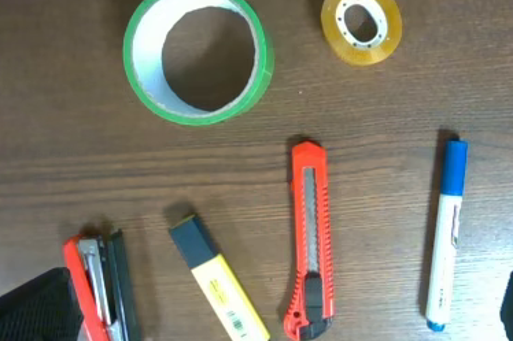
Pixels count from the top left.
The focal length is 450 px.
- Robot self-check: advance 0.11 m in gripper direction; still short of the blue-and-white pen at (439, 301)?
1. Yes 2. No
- 1
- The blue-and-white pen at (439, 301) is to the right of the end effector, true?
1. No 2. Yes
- 2
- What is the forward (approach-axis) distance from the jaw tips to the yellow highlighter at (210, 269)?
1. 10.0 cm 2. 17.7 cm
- 2
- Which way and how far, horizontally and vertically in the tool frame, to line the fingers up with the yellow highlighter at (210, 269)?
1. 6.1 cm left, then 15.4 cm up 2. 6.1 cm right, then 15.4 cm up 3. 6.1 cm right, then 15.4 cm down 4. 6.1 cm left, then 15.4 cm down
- 4
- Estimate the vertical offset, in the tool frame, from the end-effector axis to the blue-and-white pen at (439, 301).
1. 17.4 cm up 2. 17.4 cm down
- 2
